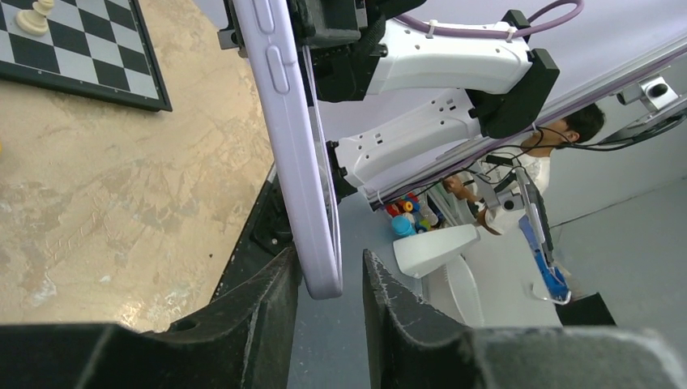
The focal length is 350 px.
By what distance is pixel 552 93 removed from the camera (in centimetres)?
71.8

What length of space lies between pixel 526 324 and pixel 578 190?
1.195 meters

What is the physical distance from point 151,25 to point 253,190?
11.55 inches

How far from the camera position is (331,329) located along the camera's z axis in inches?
22.36

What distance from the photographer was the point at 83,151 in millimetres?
363

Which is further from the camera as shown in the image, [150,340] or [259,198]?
[259,198]

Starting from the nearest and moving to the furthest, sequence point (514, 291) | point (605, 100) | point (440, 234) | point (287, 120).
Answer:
1. point (287, 120)
2. point (605, 100)
3. point (440, 234)
4. point (514, 291)

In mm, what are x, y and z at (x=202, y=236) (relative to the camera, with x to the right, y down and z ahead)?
(-187, 49, 444)

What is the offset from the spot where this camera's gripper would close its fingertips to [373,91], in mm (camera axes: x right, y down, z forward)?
(32, -127, 192)

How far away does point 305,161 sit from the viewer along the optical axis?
0.097 m

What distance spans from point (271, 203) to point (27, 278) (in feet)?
1.058

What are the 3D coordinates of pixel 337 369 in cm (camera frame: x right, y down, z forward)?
(-1.8, 26.6, 53.8)

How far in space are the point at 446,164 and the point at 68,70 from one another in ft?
2.298

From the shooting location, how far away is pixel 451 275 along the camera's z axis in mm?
1231

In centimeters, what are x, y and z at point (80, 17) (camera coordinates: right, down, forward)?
(-31.6, -21.2, 40.5)

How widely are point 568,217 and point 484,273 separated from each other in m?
0.966

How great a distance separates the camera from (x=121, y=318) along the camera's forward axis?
1.069 ft

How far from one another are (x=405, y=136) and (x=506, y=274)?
2.498 meters

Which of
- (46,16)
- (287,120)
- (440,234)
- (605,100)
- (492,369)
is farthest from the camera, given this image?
(440,234)

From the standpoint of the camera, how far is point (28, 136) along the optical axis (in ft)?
1.072

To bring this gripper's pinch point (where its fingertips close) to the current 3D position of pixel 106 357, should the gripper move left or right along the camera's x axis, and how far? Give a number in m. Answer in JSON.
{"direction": "left", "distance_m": 0.017}

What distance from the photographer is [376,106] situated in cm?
78.4

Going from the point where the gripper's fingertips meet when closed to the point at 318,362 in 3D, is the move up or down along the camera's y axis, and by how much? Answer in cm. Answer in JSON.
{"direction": "down", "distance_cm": 21.8}

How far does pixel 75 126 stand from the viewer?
36.8 centimetres

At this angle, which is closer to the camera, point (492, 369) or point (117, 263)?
point (492, 369)

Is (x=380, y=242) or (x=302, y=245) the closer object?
(x=302, y=245)

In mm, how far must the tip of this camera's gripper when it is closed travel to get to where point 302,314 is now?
412
